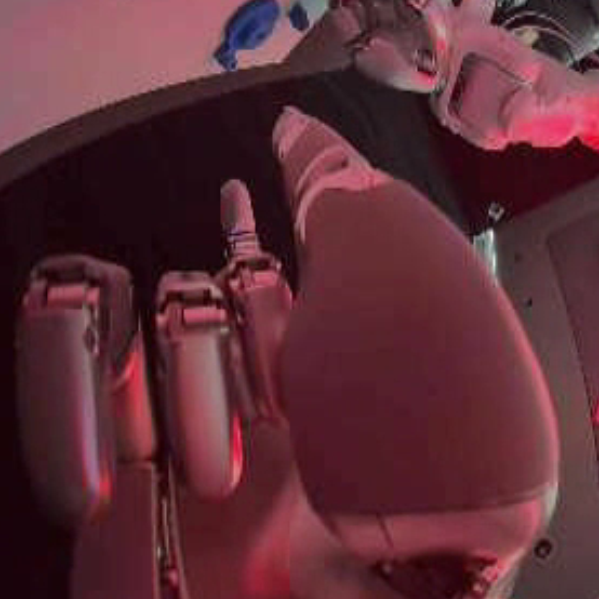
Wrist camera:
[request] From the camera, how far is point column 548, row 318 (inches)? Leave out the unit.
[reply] 56.1
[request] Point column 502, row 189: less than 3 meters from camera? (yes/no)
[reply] yes
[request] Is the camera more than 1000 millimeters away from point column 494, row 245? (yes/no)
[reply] yes
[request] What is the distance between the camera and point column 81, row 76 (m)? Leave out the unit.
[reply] 0.148
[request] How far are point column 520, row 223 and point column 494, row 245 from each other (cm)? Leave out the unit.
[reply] 28.3
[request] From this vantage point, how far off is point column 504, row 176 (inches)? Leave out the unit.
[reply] 78.4
